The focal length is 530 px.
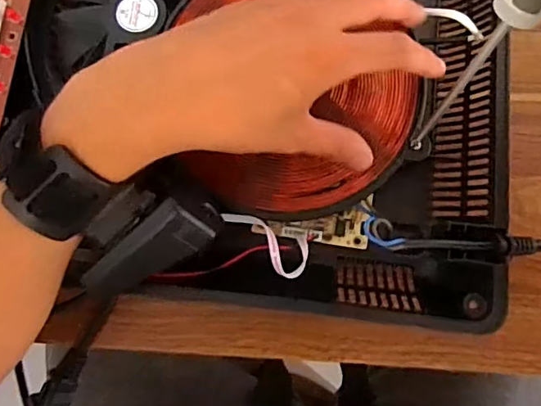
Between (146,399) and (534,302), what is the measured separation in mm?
336

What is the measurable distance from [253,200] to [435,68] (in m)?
0.125

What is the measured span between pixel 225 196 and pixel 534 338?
0.207 metres

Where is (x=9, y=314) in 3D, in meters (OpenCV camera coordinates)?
(-0.121, 0.050, 0.266)

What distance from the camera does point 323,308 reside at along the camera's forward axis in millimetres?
342

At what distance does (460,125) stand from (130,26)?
8.42 inches

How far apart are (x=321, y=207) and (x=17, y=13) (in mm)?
219

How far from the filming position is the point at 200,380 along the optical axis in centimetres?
49.7

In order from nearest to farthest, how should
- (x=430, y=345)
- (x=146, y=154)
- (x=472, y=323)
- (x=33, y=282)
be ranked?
(x=146, y=154), (x=33, y=282), (x=472, y=323), (x=430, y=345)

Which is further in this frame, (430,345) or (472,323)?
(430,345)

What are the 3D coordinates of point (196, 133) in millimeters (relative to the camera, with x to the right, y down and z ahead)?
(-32, -31, 232)

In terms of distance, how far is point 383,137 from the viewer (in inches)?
11.83

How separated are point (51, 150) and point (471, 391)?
16.16 inches

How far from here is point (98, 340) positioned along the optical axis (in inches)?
13.78

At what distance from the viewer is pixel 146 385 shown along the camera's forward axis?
1.651 ft

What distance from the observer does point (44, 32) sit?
0.331 m

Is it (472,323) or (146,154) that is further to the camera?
(472,323)

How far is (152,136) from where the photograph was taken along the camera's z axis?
0.742 ft

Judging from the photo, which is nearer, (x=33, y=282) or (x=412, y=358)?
(x=33, y=282)

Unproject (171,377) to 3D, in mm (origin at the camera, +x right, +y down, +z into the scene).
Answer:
(-86, 150, 502)

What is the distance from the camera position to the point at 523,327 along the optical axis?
33.4 cm

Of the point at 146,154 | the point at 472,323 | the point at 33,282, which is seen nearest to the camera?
the point at 146,154

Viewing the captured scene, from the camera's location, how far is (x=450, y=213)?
327 mm
